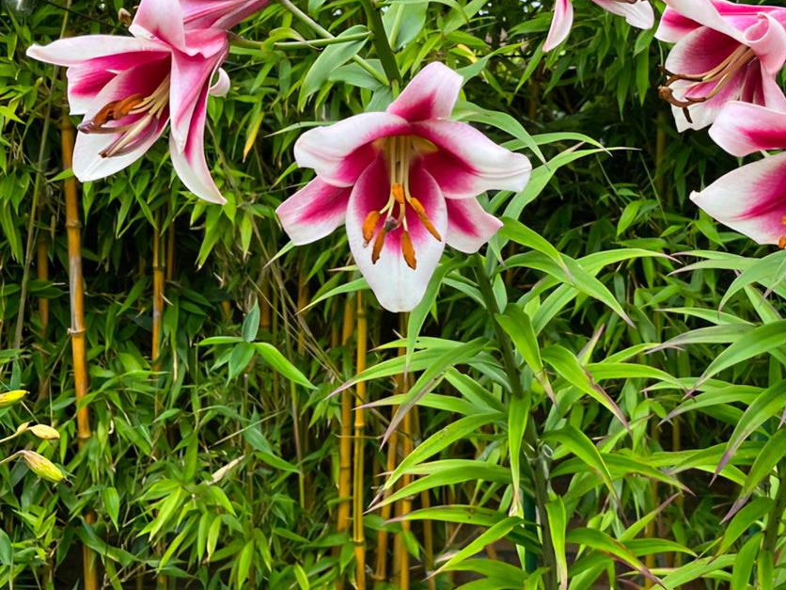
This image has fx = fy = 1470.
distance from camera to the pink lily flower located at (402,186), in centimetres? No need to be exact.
It's 105 cm away.
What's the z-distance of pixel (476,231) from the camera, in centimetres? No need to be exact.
The camera is 106 cm from pixel (476,231).
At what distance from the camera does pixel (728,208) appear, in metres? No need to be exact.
Depth: 1.00 m.
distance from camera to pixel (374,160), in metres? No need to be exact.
The depth is 1.07 m.
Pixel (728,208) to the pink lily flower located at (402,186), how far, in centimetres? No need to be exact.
approx 23 cm
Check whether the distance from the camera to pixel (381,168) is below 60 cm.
no
